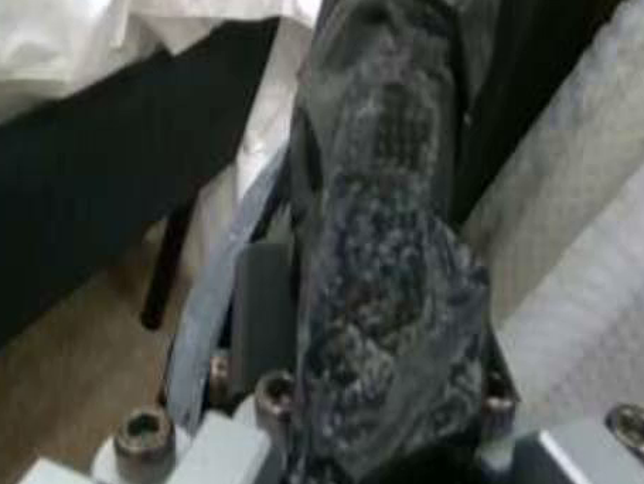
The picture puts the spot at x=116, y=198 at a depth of 548 millimeters.
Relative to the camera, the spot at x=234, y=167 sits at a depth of 769 millimeters.
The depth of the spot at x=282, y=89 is 741 millimeters.
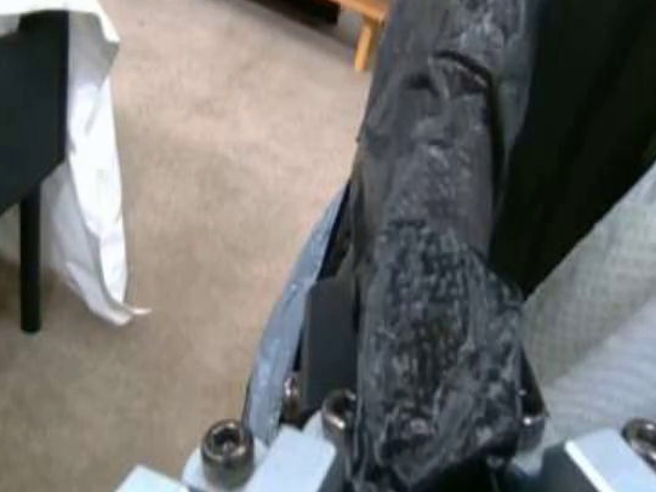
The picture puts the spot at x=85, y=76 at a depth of 741 millimeters.
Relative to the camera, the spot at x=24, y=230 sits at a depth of 768 millimeters.
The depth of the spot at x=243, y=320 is 964 millimeters.
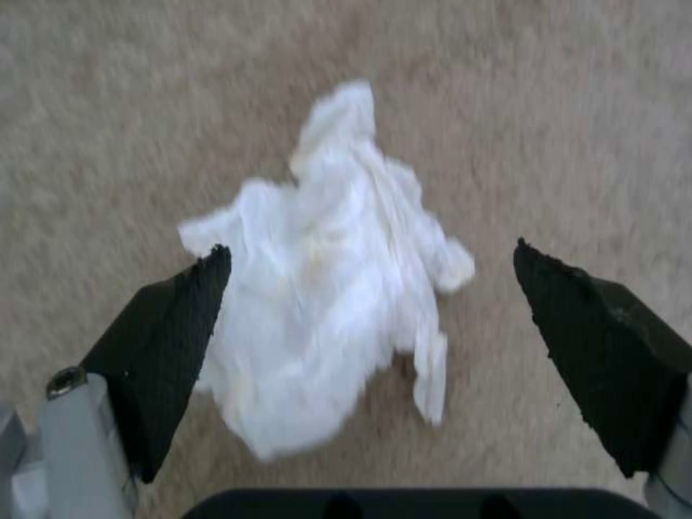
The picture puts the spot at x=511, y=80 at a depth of 187 millimeters.
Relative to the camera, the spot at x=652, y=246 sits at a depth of 168 millimeters.
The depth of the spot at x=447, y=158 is 171 millimeters.
